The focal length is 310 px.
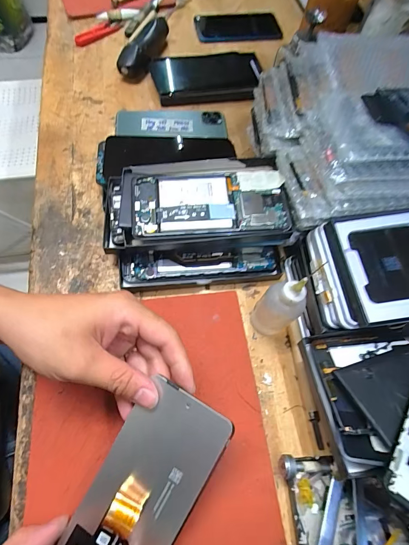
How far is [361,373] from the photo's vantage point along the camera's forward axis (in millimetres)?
253

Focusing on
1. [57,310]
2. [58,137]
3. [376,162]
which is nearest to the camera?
[57,310]

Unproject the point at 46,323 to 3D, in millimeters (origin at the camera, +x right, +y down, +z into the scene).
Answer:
(-110, 35, 213)

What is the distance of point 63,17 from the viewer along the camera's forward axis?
51.8 centimetres

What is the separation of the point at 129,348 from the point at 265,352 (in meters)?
0.141

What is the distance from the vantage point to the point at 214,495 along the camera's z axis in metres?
0.261

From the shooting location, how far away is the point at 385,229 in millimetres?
287

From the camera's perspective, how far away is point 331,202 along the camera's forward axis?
27.6 cm

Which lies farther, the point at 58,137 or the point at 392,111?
the point at 58,137

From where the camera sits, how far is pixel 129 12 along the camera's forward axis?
1.684 feet

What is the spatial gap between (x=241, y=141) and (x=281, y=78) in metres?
0.117

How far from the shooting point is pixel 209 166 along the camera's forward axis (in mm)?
347

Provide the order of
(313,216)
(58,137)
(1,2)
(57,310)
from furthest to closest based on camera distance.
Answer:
(1,2) → (58,137) → (313,216) → (57,310)

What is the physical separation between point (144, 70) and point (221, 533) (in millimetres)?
566

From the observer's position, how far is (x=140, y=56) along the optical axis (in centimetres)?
45.7

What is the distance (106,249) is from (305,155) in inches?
8.69

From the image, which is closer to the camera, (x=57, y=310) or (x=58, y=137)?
(x=57, y=310)

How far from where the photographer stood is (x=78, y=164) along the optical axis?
39.9 centimetres

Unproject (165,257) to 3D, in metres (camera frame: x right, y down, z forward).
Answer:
(-0.043, -0.016, 0.337)

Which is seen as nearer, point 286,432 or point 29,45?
point 286,432

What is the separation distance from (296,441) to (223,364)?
0.306 ft

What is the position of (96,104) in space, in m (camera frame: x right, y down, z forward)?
(-0.157, -0.243, 0.445)

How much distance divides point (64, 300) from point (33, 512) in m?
0.175
